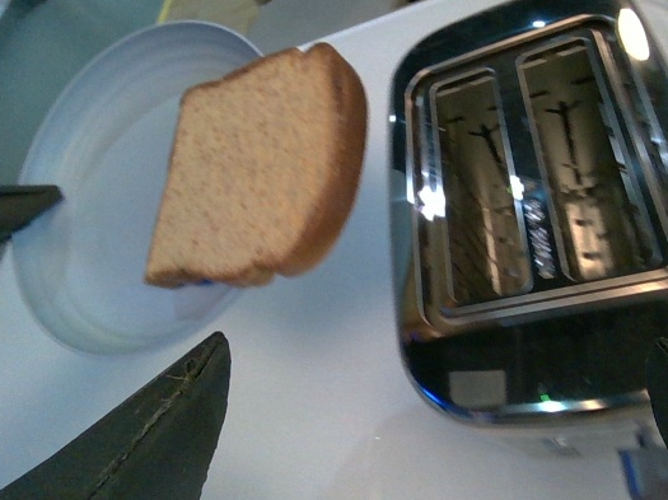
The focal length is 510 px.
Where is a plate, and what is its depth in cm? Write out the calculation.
Location: (83, 178)
Endpoints: (116, 352), (146, 29)
Size in the image = √((146 - 116)² + (352 - 29)²) = 324 px
Physical size ≈ 19.9 cm
Distance = focal length × physical size / size in the image = 510 × 19.9 / 324 = 31.3 cm
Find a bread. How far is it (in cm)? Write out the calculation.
Location: (262, 164)
Endpoints: (237, 286), (290, 49)
Size in the image = √((290 - 237)² + (286 - 49)²) = 243 px
Physical size ≈ 11.7 cm
Distance = focal length × physical size / size in the image = 510 × 11.7 / 243 = 24.6 cm
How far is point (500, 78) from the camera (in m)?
0.29
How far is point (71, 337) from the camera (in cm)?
28.2
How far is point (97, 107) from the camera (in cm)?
34.0
